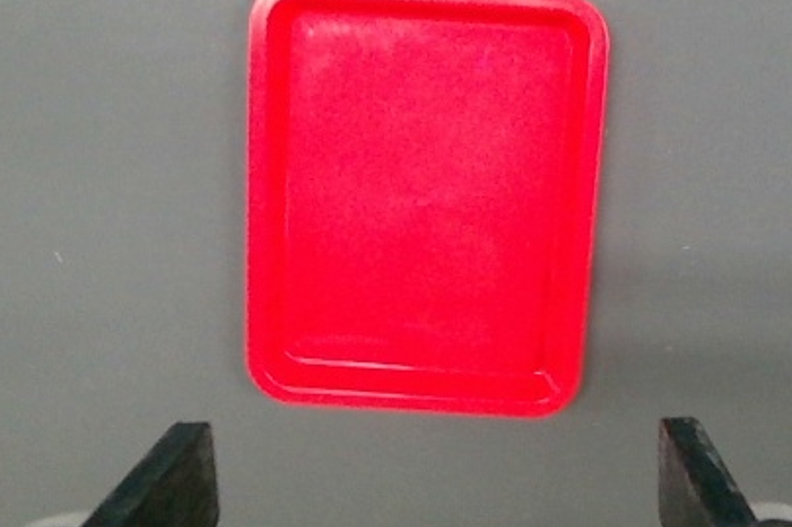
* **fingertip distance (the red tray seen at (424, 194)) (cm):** 44.5
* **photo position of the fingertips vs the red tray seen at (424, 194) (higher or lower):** lower
